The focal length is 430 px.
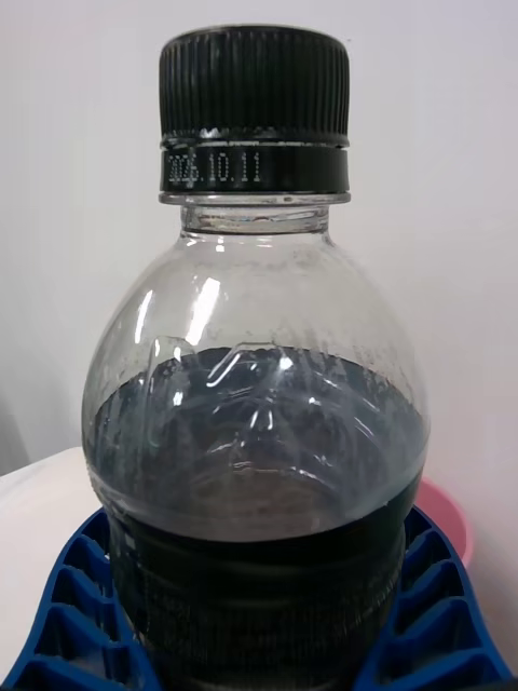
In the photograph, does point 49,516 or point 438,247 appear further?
point 49,516

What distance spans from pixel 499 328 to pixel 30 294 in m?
0.97

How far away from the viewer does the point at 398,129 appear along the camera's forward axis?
33.4cm

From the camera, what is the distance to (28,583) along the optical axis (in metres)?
0.58

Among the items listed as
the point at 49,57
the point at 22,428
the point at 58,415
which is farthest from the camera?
the point at 22,428

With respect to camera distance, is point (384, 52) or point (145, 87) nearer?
point (384, 52)

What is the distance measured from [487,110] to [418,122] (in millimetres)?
49

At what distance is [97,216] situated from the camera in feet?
2.22

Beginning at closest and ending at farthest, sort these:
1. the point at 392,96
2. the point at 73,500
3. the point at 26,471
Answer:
the point at 392,96 → the point at 73,500 → the point at 26,471

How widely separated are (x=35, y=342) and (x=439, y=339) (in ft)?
3.21

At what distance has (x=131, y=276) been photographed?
653 millimetres

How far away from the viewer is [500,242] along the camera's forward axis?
0.31 metres

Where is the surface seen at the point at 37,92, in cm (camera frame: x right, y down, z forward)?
(-36.2, -42.7, 69.7)

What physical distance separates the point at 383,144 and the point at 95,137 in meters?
0.46

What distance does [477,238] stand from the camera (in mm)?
316

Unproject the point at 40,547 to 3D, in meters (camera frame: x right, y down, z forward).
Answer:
(-0.332, 0.309, 0.651)

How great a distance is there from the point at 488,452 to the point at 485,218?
0.19 metres

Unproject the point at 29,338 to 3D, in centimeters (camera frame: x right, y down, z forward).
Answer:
(-56.4, -2.6, 105.8)

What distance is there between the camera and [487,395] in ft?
1.12

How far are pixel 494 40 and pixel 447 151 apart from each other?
0.07m

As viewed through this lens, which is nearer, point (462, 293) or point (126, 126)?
point (462, 293)

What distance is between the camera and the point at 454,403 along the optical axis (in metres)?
0.36

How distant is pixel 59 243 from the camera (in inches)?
31.25
